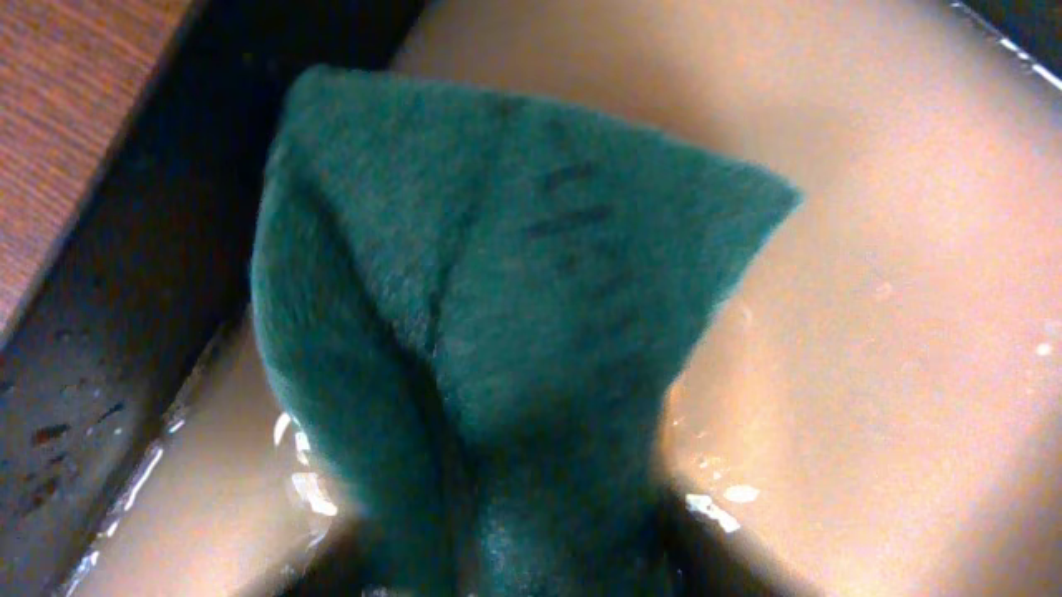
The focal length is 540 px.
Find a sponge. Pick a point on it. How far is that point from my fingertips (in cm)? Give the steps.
Where the fingertips would meet: pixel (527, 490), depth ~ 9.5 cm
Sponge: pixel (506, 242), depth ~ 7.8 cm
Ahead = object depth - fingertip depth = 7.8 - 9.5 = -1.7 cm
Right of the fingertips ~ -0.3 cm
Down from the fingertips ~ -4.2 cm
Total distance = sqrt(ahead**2 + right**2 + down**2) = sqrt((-1.7)**2 + (-0.3)**2 + (-4.2)**2) = 4.5 cm
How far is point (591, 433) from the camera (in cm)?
7.9
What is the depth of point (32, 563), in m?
0.084
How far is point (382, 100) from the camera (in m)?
0.076
